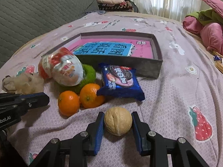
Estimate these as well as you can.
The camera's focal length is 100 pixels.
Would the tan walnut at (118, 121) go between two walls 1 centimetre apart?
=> no
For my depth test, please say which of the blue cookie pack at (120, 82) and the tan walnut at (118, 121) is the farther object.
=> blue cookie pack
